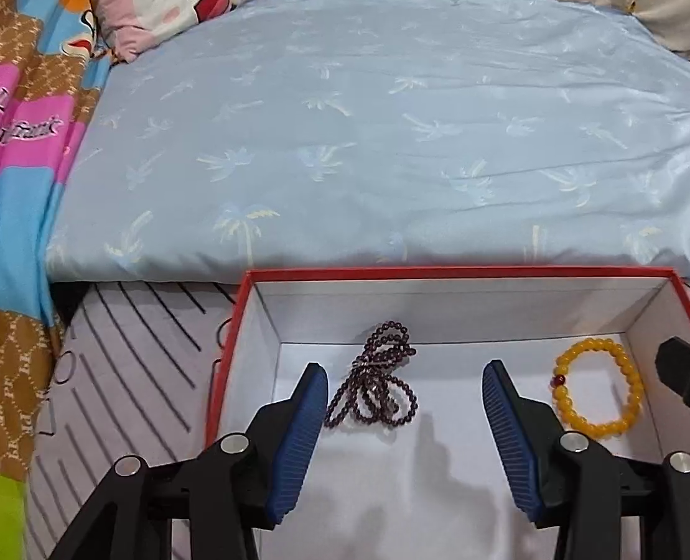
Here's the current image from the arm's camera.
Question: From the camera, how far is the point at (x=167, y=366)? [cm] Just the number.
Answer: 21.5

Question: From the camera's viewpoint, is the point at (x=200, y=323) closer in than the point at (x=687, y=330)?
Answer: no

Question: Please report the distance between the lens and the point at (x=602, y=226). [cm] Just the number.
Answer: 21.1

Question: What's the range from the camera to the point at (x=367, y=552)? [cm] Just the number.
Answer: 14.5

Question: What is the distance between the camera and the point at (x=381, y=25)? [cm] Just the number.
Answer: 49.7

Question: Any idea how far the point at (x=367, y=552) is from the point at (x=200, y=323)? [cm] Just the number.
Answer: 16.4

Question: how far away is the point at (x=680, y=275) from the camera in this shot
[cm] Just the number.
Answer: 20.6

